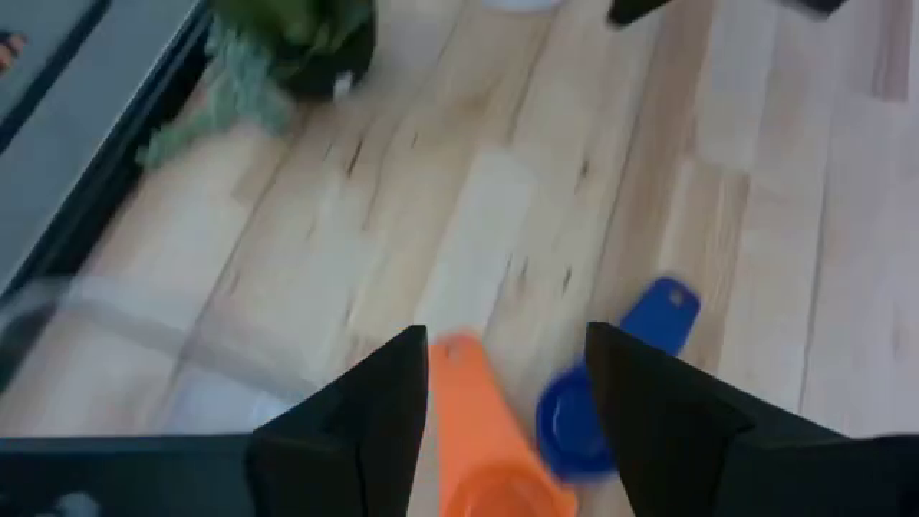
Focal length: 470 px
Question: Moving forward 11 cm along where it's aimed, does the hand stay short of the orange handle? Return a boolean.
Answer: False

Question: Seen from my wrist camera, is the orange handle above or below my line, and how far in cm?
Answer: 12.7 cm down

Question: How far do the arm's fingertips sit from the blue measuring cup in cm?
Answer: 18.0 cm

